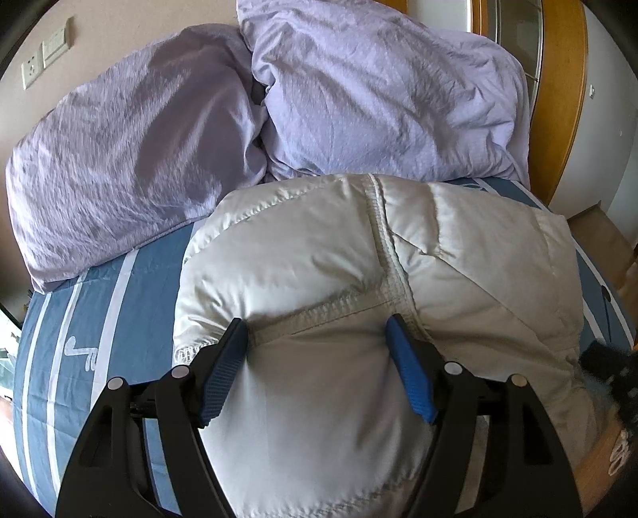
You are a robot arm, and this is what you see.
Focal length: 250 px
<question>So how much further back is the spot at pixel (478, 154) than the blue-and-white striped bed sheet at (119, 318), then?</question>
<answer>0.123 m.</answer>
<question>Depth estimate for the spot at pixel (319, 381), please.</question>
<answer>0.095 m.</answer>
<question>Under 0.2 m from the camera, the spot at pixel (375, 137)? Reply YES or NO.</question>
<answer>NO.</answer>
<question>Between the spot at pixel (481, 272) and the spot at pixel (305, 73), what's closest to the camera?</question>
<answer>The spot at pixel (481, 272).</answer>
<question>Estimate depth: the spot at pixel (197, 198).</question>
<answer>0.327 m.</answer>
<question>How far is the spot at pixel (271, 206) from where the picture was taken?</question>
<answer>0.142 m.</answer>
